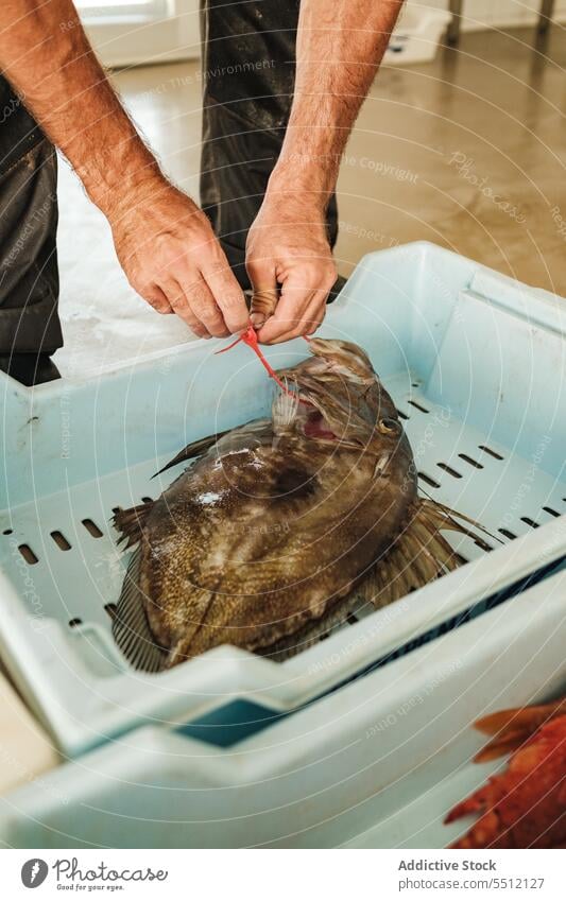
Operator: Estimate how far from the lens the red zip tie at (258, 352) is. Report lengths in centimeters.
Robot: Somewhere near 104.4 cm.
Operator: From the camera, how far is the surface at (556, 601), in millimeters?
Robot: Looks like 831 mm.
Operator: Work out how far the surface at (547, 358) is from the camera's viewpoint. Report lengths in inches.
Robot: About 44.3 in from the camera.
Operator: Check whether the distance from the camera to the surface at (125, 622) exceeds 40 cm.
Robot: Yes.
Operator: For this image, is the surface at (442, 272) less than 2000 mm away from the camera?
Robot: Yes.
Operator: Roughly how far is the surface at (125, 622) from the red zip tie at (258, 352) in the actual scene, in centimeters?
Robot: Around 26.3 cm, point to point.
